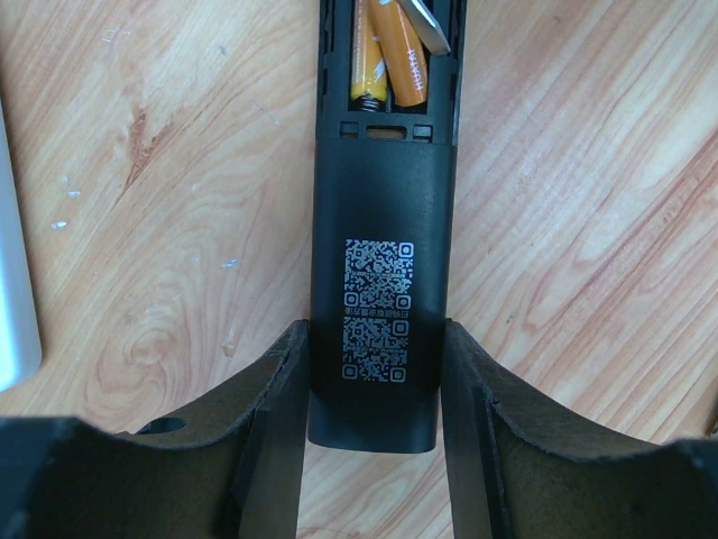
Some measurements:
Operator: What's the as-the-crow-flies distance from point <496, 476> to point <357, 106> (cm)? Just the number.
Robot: 9.6
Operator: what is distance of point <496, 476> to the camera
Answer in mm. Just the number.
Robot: 82
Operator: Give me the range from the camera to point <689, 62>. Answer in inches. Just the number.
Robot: 5.3
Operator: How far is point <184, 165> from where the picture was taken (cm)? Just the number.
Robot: 14.9
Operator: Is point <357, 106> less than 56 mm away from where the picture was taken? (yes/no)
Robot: No.
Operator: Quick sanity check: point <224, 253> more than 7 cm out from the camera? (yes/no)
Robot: Yes.
